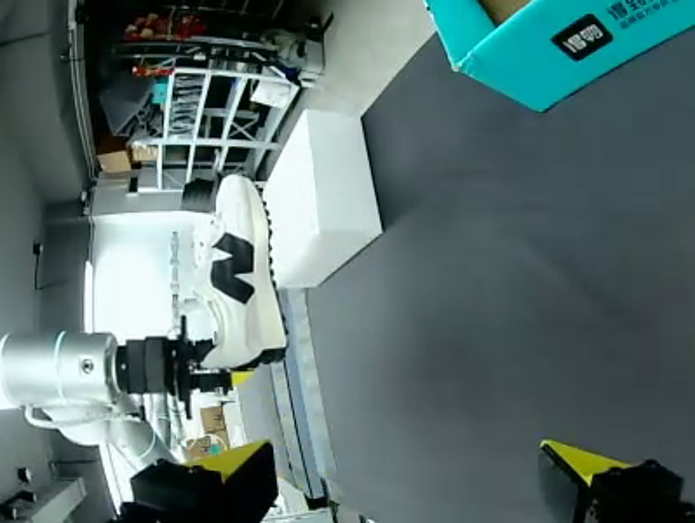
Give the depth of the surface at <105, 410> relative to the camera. roughly 0.37 metres
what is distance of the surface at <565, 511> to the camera roughly 0.07 metres
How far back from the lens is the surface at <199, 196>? roughly 4.48 metres
